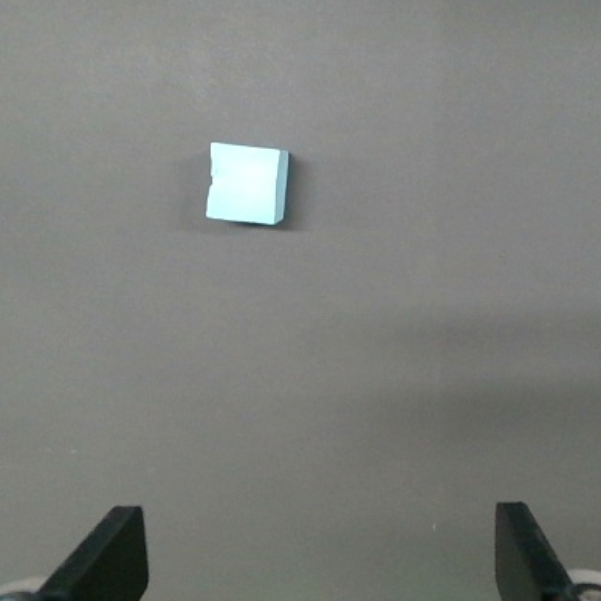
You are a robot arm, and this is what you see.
The blue block at (248, 192) measures 6 centimetres across.
